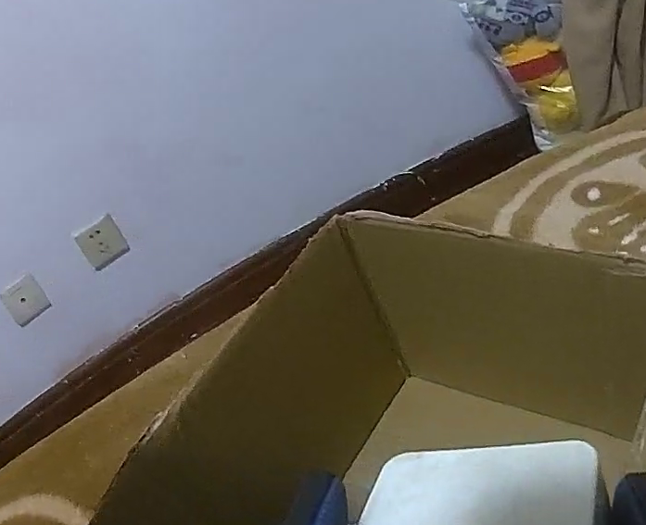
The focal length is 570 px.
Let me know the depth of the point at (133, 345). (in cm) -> 117.8 centimetres
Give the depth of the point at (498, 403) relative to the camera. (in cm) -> 26.3 centimetres
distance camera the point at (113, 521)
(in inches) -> 6.7 inches
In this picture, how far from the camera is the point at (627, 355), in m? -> 0.184 metres
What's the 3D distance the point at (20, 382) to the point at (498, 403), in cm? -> 116.2 centimetres
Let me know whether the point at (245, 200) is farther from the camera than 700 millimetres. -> Yes
